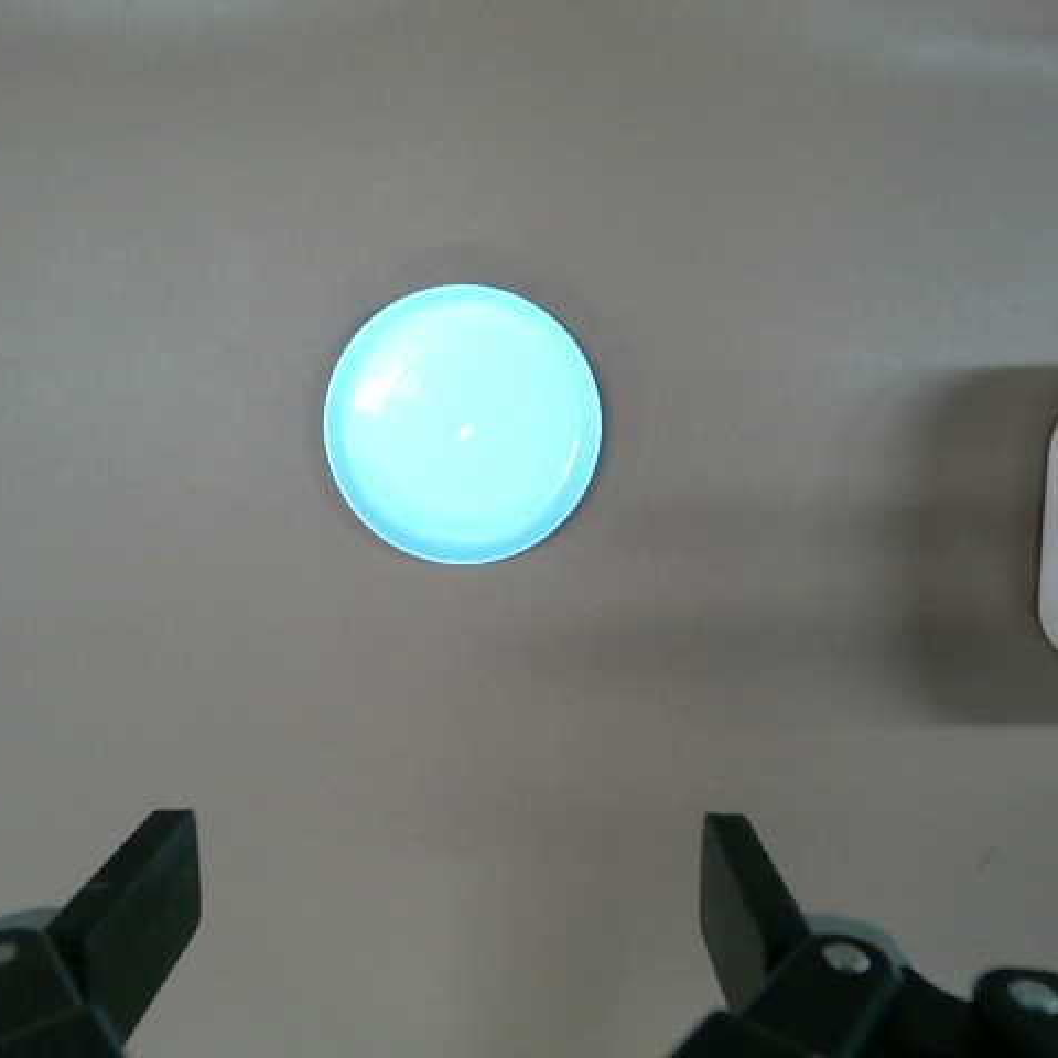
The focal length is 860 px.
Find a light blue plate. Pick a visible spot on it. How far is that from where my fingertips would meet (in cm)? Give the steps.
Where the fingertips would meet: pixel (449, 861), depth: about 16.4 cm
Light blue plate: pixel (463, 419), depth: about 58.2 cm
Ahead = object depth - fingertip depth = 58.2 - 16.4 = 41.8 cm
Right of the fingertips: about -1.6 cm
Down from the fingertips: about -14.3 cm
Distance = sqrt(ahead^2 + right^2 + down^2) = sqrt(41.8^2 + (-1.6)^2 + (-14.3)^2) = 44.2 cm
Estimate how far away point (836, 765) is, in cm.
62.2
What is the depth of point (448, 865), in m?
0.63
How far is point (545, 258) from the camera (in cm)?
57.7
